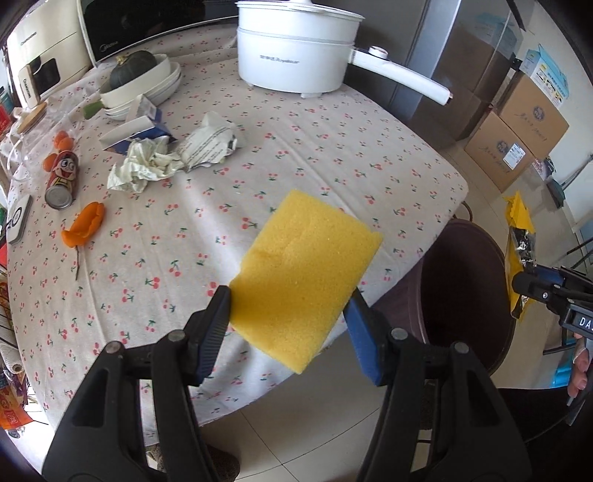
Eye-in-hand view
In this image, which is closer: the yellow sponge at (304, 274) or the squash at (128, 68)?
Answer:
yellow sponge
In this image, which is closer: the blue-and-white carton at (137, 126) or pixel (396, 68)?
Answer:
blue-and-white carton at (137, 126)
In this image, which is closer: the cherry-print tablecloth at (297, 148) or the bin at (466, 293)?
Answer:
cherry-print tablecloth
